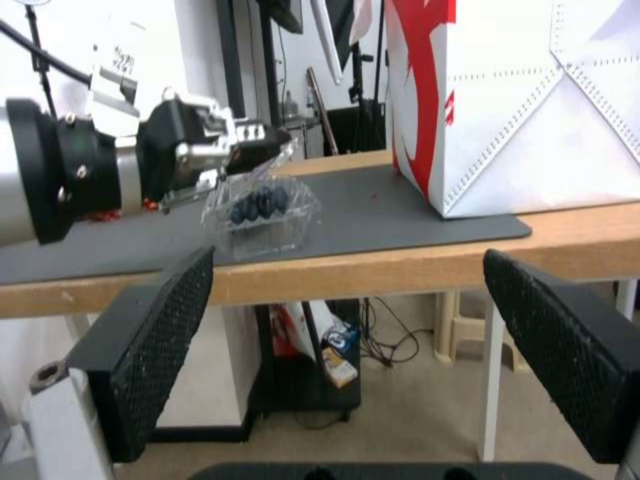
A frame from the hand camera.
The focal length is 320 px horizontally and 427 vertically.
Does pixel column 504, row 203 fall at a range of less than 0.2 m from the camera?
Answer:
no
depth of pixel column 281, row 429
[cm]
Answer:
I'd estimate 122.8 cm.
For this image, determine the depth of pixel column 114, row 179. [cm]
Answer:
About 21.4 cm.
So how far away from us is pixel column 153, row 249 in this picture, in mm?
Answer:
Approximately 357 mm.
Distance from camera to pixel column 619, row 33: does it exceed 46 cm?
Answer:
no
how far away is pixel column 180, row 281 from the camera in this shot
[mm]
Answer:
Pixel column 180, row 281 sits about 94 mm away.
